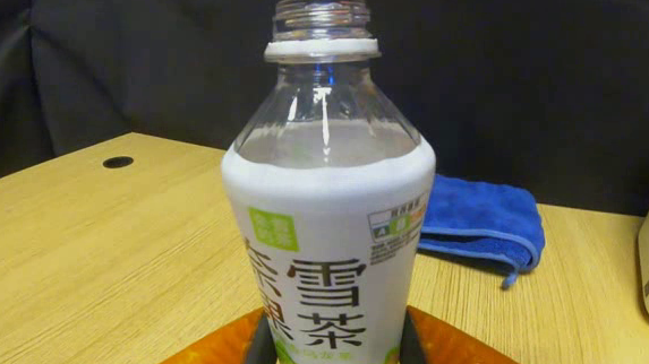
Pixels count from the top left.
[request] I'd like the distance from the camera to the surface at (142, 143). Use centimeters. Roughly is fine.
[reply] 56 centimeters
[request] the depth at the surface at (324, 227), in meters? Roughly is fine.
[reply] 0.08 meters
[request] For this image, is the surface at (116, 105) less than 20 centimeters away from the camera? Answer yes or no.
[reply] no
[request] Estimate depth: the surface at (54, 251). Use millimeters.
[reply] 277 millimeters
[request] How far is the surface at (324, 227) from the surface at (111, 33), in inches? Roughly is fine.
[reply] 24 inches
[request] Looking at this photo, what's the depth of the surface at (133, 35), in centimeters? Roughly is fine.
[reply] 49 centimeters
